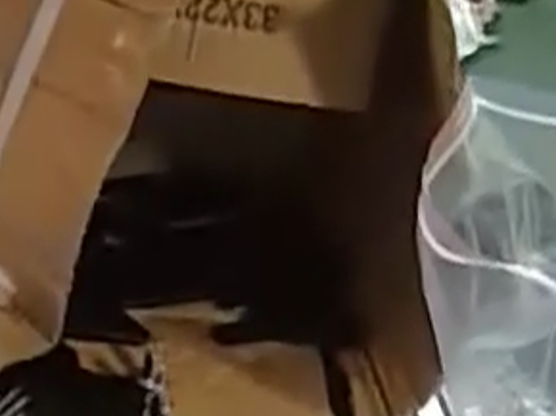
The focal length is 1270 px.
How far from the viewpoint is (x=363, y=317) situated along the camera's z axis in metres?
0.903

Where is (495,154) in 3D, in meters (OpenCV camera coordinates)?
(0.111, -0.027, 0.647)

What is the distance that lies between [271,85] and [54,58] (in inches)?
4.91

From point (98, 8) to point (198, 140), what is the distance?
18.6cm

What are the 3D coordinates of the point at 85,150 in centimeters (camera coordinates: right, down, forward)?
(-10.8, -3.2, 71.0)

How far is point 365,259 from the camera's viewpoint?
2.901 ft

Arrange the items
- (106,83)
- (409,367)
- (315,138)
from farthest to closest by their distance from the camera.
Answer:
(315,138), (409,367), (106,83)

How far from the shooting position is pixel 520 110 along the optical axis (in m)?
0.625

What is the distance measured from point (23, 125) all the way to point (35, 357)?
0.137m

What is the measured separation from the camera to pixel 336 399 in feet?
2.477

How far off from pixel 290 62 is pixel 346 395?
0.201 m

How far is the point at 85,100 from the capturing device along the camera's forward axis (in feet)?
2.272

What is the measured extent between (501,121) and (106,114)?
0.210m

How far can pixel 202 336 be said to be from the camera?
31.82 inches

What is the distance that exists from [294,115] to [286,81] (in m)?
0.096

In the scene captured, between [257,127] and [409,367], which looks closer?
[409,367]

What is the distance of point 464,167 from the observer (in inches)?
25.41

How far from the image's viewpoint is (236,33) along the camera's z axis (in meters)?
0.728

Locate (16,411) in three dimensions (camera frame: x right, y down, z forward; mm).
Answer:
(-144, 112, 700)

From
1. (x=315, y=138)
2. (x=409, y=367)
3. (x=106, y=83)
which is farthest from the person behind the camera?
(x=315, y=138)

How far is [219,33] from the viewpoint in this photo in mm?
726

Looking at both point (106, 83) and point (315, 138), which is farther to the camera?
point (315, 138)
